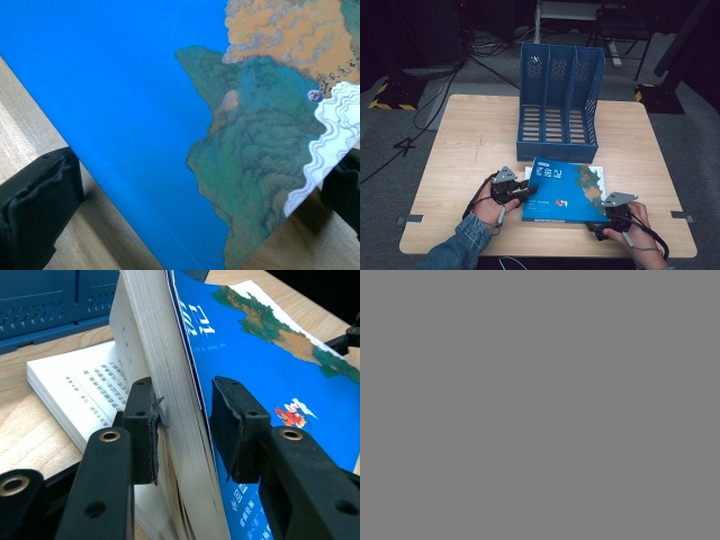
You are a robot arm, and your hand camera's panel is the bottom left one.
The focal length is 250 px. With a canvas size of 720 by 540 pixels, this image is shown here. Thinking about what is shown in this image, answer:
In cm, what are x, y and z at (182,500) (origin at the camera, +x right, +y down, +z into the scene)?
(0.1, 4.0, 10.2)

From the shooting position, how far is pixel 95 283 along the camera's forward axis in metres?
0.175

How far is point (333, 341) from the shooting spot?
0.263 metres

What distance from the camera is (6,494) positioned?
5.3 cm

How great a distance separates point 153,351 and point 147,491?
6.7 centimetres

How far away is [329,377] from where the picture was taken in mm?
219

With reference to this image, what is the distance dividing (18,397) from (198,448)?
11.1 centimetres

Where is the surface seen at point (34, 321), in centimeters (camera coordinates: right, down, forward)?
(-9.8, -5.6, 15.9)

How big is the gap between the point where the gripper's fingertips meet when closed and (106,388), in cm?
6.3

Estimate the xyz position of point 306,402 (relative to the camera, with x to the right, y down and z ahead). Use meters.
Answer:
(0.094, -0.002, 0.186)

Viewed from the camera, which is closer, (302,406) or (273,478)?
(273,478)

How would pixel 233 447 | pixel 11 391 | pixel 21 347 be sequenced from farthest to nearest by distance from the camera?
pixel 21 347 → pixel 11 391 → pixel 233 447

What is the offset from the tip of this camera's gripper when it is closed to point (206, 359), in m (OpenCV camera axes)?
(0.019, -0.027, 0.065)

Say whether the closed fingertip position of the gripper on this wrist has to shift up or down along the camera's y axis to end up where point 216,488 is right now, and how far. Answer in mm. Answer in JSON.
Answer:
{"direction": "down", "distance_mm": 36}

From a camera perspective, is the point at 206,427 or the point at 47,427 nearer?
the point at 206,427

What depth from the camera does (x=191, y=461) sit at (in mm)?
97

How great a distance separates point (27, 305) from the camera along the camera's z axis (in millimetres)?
148

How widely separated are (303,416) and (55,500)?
16.4 centimetres

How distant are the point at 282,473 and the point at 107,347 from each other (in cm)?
14.8

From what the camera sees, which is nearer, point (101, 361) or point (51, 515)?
point (51, 515)

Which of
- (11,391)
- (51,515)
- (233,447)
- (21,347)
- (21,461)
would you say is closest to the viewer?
(51,515)

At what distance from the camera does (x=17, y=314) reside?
147 millimetres

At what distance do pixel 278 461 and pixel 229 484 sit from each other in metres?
0.059

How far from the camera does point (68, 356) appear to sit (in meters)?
0.155

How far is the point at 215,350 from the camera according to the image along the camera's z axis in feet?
0.602

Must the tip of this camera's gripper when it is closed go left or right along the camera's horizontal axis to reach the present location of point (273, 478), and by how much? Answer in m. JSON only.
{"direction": "right", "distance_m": 0.028}
